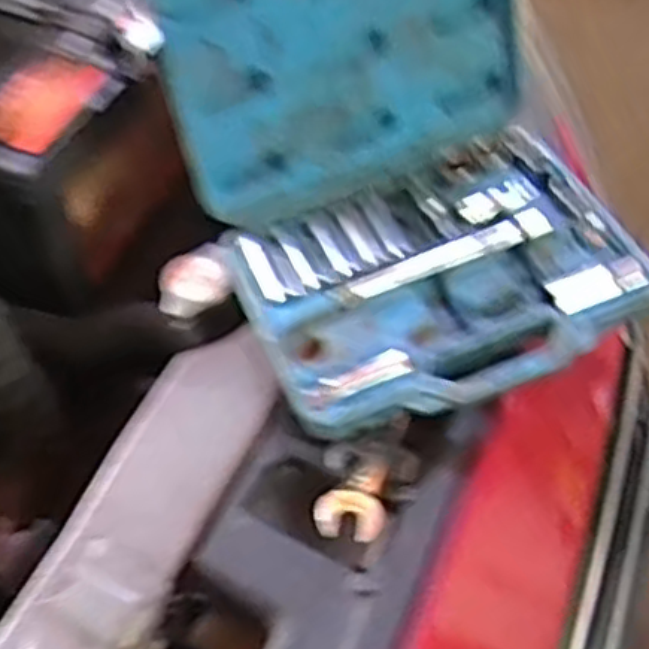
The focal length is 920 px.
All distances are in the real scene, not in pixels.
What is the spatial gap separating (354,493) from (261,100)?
262 millimetres

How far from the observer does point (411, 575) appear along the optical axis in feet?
1.71

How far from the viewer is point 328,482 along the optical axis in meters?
0.56

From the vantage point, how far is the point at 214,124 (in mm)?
605

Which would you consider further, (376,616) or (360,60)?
(360,60)

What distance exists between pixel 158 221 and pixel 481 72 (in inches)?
11.54

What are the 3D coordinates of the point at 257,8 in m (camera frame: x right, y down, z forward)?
(-0.043, -0.200, 0.582)

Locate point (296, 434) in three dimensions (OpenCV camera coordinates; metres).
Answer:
(-0.018, 0.070, 0.578)

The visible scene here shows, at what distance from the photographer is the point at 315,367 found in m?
0.58

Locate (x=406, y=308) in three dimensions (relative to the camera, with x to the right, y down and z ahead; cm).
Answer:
(5.3, -1.1, 60.0)

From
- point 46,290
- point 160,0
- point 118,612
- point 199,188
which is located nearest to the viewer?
point 118,612

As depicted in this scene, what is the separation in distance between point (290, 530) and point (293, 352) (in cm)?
11.0

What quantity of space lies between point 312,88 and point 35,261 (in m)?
0.27

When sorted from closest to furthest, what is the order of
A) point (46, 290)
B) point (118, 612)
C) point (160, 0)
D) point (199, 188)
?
point (118, 612), point (160, 0), point (199, 188), point (46, 290)

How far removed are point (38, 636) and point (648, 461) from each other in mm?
448

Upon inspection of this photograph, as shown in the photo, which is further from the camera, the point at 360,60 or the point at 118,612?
the point at 360,60

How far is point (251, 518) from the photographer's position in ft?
1.82

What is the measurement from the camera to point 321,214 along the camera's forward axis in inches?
25.05

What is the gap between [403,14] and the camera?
618 mm

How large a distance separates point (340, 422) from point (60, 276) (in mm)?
299

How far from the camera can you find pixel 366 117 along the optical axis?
0.65 m

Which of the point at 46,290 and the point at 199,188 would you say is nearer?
the point at 199,188

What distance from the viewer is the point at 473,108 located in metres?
0.67
